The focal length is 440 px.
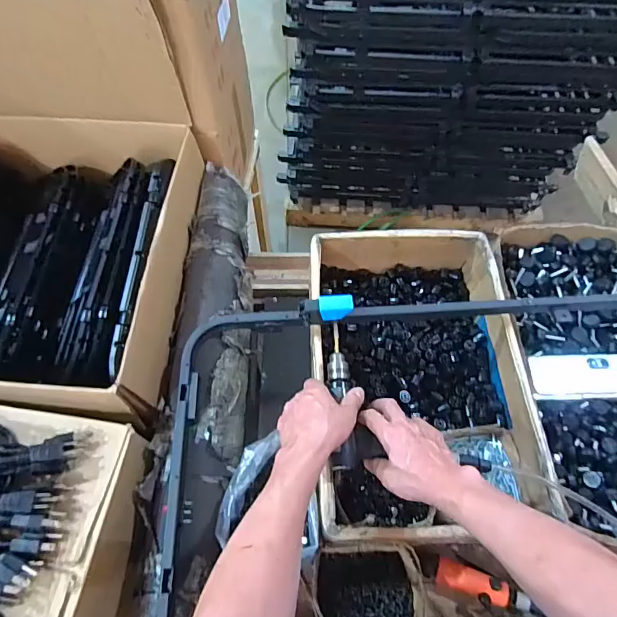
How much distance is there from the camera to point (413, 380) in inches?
32.17

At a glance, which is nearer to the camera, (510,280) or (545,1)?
(510,280)

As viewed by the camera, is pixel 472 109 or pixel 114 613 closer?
pixel 114 613

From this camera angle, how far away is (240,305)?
767mm

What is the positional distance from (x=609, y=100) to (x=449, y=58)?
59.6 cm

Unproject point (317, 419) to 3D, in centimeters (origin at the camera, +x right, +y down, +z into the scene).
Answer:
(1.1, 14.0, 55.5)

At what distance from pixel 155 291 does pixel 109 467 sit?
0.861 ft

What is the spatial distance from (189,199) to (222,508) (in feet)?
1.808

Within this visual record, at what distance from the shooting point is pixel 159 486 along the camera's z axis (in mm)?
633

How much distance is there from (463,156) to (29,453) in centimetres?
164.4

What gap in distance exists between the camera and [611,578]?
373mm

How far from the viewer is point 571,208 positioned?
2.017 meters

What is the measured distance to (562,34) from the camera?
1.566 meters

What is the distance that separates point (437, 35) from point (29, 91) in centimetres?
101.6

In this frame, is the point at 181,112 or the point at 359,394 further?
the point at 181,112

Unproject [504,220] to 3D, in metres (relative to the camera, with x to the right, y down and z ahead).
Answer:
(0.830, -0.377, 1.830)

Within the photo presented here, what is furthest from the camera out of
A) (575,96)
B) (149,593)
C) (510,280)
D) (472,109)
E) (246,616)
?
(575,96)

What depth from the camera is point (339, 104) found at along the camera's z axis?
1454mm

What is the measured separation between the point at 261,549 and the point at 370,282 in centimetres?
59.2

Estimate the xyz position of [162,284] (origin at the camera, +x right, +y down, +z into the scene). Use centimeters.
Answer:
(-24.1, -4.1, 72.6)

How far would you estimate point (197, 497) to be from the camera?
2.057ft

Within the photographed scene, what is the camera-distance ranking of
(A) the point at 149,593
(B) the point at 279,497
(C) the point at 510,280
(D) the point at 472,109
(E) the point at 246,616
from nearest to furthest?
1. (E) the point at 246,616
2. (B) the point at 279,497
3. (A) the point at 149,593
4. (C) the point at 510,280
5. (D) the point at 472,109

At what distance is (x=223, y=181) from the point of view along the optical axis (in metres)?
0.898
